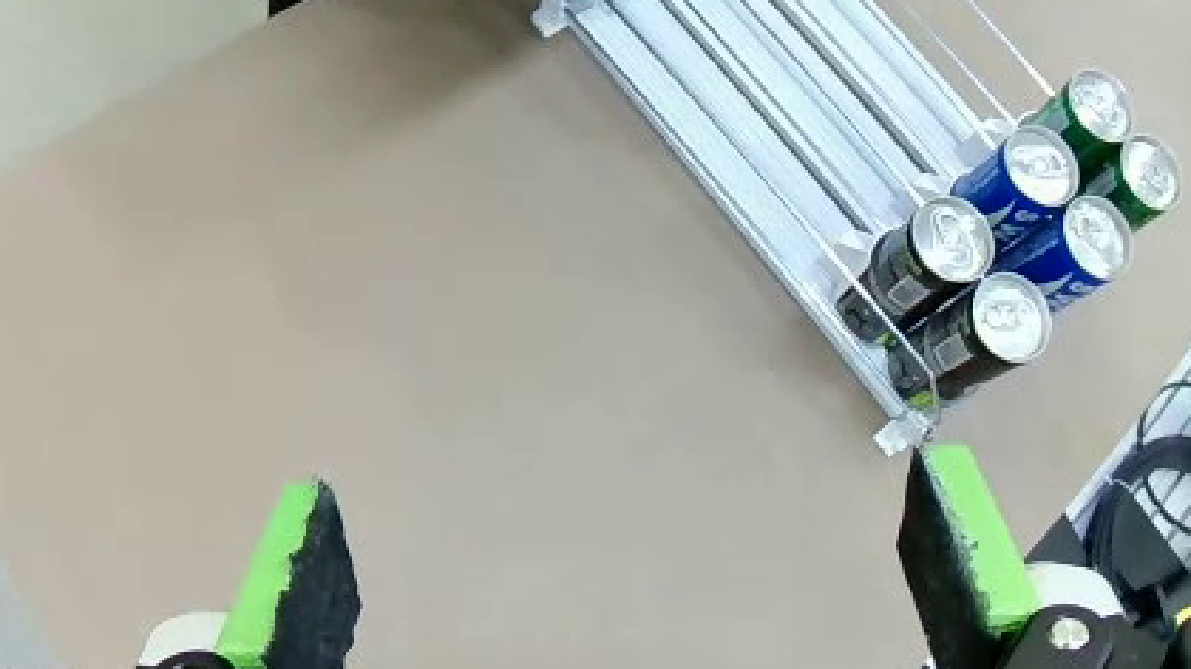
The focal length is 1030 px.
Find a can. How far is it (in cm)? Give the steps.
Location: (940, 248)
Opposite edges: (887, 236), (940, 303)
Size in pixels = √((940 − 887)² + (303 − 236)²) = 85 px
Real size ≈ 4.8 cm
Depth = focal length × real size / size in pixels = 1030 × 4.8 / 85 = 58.2 cm
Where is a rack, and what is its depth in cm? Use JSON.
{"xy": [769, 32], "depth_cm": 72.2}
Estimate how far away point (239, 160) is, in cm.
63.2
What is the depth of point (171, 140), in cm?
63.1
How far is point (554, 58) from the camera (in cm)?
69.3
